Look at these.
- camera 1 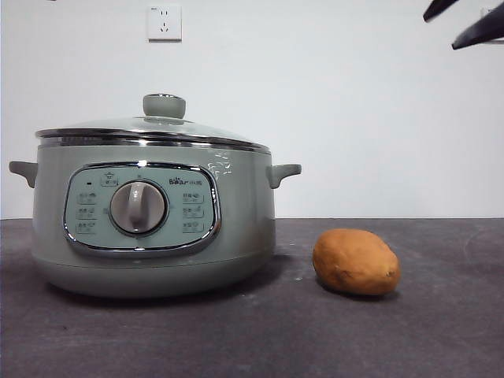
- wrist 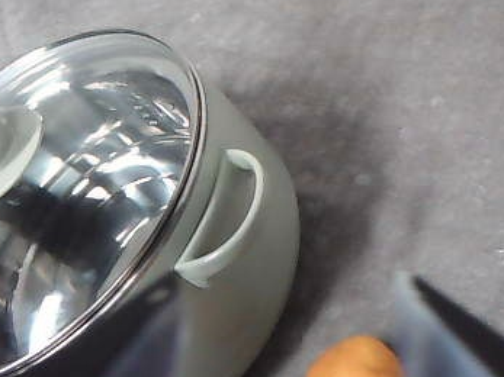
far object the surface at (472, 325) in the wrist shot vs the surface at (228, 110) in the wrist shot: the surface at (228, 110) in the wrist shot
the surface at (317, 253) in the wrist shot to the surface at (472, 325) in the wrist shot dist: 33 centimetres
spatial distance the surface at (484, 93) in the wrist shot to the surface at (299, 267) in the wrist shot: 17 centimetres
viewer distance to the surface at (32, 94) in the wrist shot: 45 centimetres
